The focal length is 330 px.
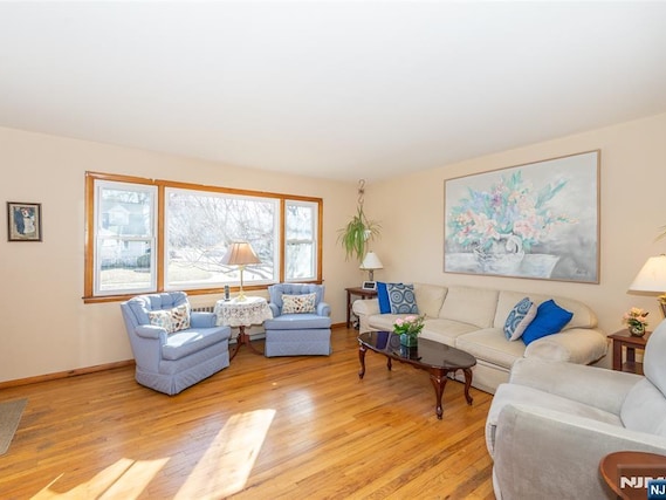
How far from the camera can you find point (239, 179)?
14.9 feet

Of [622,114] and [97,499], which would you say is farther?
[622,114]

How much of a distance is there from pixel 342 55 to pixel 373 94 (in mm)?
558

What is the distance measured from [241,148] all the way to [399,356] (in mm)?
2755

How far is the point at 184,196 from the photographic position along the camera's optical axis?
13.6 ft

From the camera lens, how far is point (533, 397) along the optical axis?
2023 mm

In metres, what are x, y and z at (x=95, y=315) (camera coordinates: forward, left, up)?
(3.50, 2.62, -0.72)

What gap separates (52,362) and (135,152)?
2.41m

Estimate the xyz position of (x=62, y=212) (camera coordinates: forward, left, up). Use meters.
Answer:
(3.30, 2.83, 0.39)

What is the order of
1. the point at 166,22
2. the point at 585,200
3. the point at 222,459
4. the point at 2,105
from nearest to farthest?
the point at 166,22
the point at 222,459
the point at 2,105
the point at 585,200

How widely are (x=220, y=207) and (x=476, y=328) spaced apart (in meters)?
3.54

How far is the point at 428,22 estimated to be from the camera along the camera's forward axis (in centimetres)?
171

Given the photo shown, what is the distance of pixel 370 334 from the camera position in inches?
142

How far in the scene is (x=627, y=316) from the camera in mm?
2770

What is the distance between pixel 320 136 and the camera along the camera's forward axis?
132 inches

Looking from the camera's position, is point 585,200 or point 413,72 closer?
point 413,72

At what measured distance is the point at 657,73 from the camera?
227 centimetres

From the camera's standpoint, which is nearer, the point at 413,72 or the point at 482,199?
the point at 413,72

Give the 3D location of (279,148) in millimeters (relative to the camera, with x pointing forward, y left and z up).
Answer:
(3700, 616, 1153)

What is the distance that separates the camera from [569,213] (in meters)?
3.46

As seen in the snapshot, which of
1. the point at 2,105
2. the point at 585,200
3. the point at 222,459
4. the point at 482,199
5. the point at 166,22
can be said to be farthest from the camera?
the point at 482,199

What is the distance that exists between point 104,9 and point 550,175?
397 centimetres

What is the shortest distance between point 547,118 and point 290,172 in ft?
10.3
